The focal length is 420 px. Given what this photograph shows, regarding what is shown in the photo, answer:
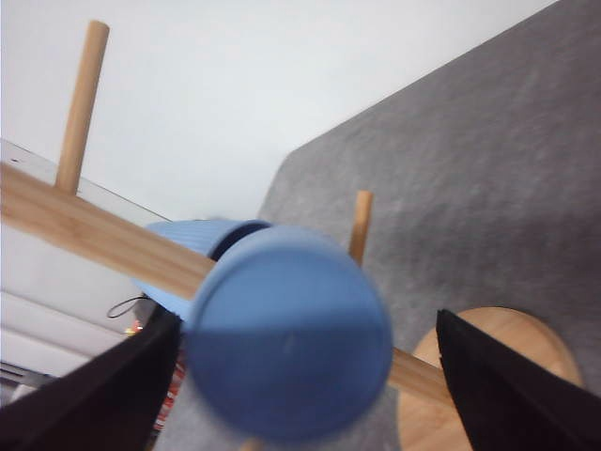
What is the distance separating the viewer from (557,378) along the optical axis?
87 millimetres

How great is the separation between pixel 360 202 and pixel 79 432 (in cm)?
21.5

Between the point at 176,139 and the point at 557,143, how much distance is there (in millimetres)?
884

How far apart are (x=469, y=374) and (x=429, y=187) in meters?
0.406

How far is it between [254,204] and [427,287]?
0.890 m

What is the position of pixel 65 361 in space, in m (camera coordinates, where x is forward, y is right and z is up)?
(1.923, -1.096, -0.617)

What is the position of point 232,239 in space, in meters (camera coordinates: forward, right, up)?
(0.268, -0.048, -0.009)

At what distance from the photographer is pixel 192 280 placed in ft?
0.712

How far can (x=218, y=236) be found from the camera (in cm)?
26.1

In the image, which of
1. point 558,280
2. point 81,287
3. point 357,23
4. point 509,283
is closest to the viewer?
point 558,280

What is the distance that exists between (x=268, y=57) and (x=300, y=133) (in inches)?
7.73

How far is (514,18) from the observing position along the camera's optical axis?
0.494m

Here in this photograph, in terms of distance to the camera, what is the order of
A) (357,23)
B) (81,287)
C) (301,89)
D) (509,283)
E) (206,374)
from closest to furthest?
(206,374) < (509,283) < (357,23) < (301,89) < (81,287)

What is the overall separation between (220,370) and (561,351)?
10.06 inches

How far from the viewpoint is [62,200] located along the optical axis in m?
0.198

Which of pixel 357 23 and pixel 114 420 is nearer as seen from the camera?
pixel 114 420

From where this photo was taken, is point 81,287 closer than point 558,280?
No

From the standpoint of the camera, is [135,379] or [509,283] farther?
[509,283]

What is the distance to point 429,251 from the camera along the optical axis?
439 millimetres

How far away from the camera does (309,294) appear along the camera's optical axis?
4.38 inches

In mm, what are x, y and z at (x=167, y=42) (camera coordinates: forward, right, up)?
(755, -249, 321)

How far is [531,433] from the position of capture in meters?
0.081

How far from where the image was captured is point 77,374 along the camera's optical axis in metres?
0.088
